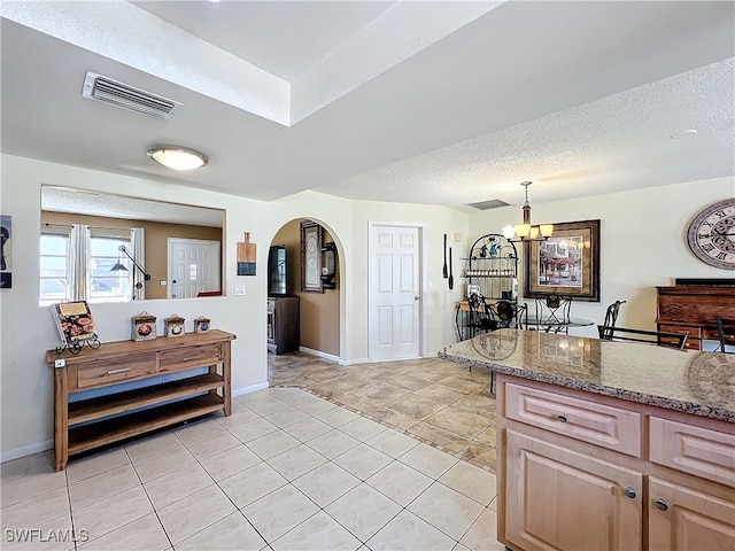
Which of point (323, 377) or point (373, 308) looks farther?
point (373, 308)

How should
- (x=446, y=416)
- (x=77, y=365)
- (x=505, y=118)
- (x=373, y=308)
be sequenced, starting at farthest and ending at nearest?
(x=373, y=308) → (x=446, y=416) → (x=77, y=365) → (x=505, y=118)

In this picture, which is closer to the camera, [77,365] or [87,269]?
[77,365]

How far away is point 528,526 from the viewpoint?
56.9 inches

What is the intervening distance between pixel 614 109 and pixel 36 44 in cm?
301

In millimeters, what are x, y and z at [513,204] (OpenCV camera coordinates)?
(2246, -1084, 5164)

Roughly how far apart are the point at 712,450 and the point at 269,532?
6.18ft

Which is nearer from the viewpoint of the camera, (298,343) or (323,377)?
(323,377)

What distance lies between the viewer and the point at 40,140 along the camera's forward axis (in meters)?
2.12

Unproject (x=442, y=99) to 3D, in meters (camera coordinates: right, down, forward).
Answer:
(0.36, -0.84, 1.61)

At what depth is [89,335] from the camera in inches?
98.4

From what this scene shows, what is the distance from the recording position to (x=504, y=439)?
4.93ft

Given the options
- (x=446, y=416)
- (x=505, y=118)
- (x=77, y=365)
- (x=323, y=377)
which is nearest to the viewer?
(x=505, y=118)

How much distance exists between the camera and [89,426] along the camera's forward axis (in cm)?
260

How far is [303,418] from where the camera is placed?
3068 mm

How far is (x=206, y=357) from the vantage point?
2.97m

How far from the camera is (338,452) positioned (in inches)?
97.9

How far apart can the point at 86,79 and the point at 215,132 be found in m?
0.63

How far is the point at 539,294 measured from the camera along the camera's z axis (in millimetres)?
5008

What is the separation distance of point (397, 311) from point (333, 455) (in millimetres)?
2934

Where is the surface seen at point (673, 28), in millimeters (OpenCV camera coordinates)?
(1050, -849, 1154)

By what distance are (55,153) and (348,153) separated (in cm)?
203

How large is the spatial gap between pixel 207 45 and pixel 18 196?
79.8 inches
